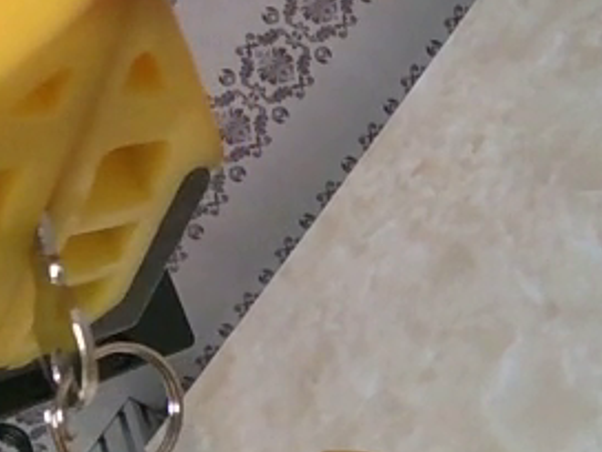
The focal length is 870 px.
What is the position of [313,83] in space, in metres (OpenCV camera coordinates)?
(0.009, -0.117, 0.719)

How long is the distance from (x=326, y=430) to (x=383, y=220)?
0.487ft

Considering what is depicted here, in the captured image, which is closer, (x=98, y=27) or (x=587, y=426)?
(x=98, y=27)

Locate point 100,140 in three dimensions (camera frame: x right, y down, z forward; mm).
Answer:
(-21, -9, 87)

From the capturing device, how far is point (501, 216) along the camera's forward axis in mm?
522

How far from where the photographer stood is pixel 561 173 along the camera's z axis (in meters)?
0.503

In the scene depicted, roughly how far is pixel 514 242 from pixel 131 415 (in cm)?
38.1

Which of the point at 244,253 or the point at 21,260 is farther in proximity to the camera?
the point at 244,253

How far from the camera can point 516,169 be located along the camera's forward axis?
0.532 m

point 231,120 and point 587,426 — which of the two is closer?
point 587,426

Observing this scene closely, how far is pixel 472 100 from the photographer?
0.601 m

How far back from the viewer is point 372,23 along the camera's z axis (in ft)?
2.359

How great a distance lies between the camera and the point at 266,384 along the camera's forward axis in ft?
2.003

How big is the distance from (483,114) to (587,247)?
0.484 feet

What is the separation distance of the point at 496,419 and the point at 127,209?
38.0cm

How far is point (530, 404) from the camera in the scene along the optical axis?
17.31 inches

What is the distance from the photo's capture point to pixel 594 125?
1.651ft
